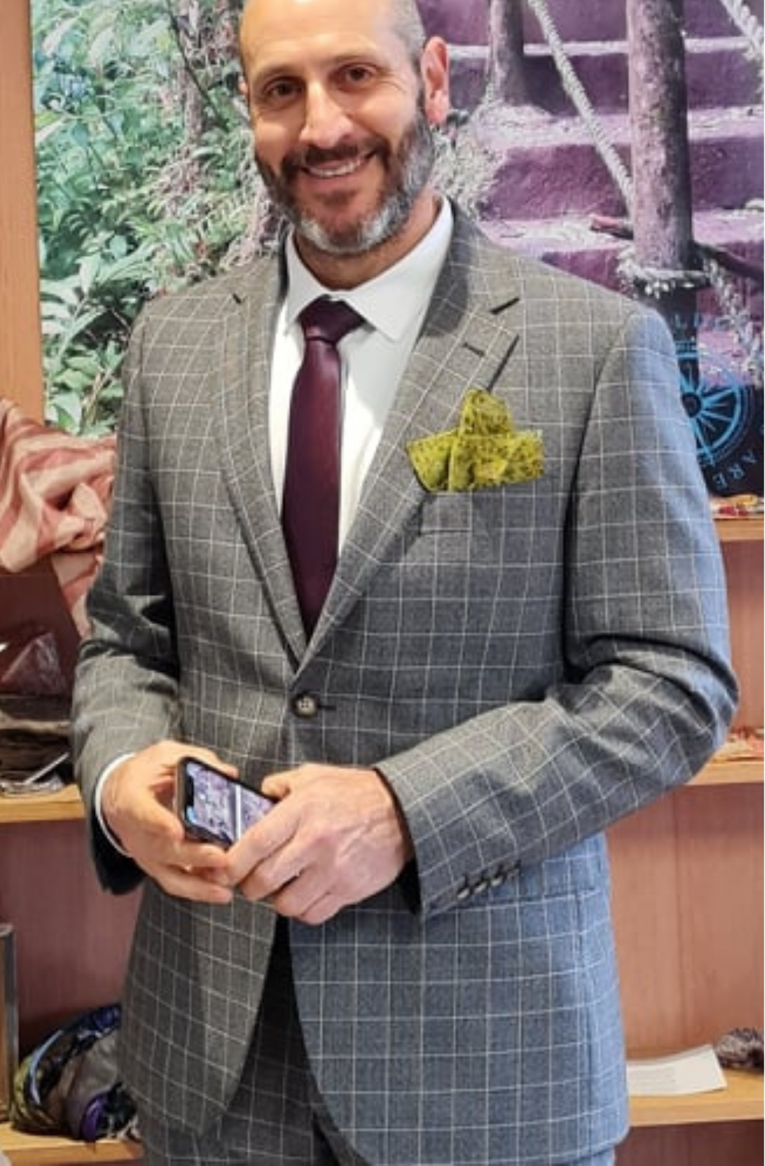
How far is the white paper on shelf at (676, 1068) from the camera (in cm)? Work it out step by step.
Edges: (627, 1085), (721, 1065)
Actual size ≈ 13.0 cm
Apparent size = √((721 − 627)² + (1085 − 1065)²) = 96 px
Focal length ≈ 1680 px
Depth = focal length × actual size / apparent size = 1680 × 13.0 / 96 = 227.5 cm
